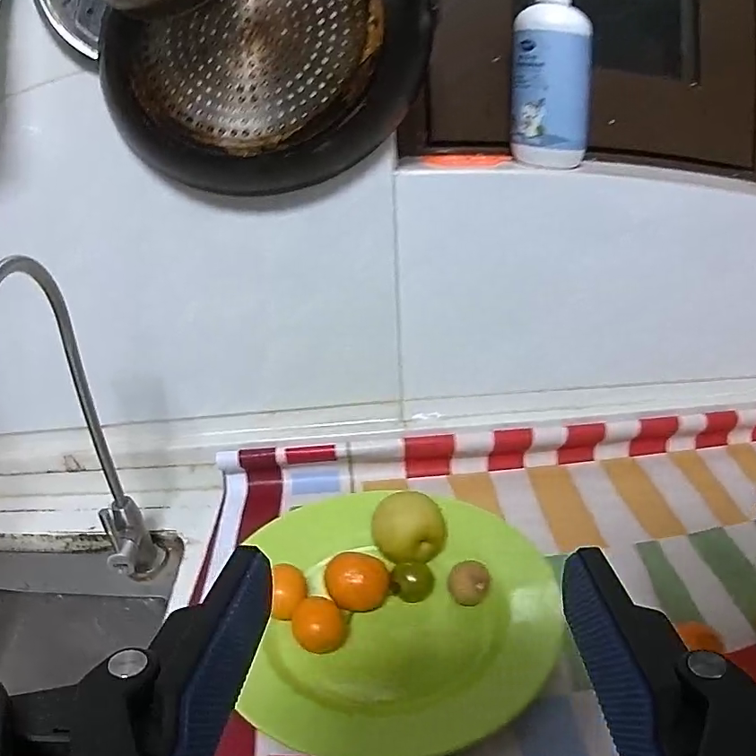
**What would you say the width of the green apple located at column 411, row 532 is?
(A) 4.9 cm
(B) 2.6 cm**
A

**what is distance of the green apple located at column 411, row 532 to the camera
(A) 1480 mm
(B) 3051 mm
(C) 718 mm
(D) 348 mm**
D

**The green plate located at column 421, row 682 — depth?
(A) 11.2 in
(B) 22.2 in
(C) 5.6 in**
A

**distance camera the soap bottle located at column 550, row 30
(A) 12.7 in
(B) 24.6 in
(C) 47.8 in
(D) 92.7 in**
A

